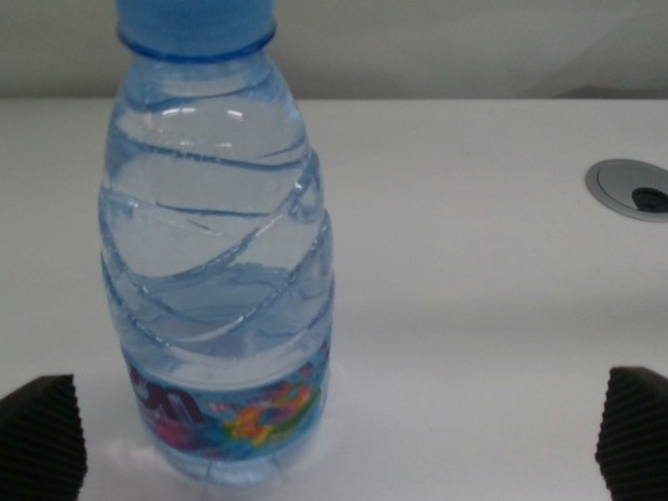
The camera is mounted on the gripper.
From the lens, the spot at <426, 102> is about 17 inches away.
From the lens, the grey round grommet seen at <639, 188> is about 14 inches away.
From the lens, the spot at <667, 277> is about 12 inches away.
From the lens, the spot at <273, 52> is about 16 inches away.
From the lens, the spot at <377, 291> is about 11 inches away.
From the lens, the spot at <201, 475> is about 8 inches away.
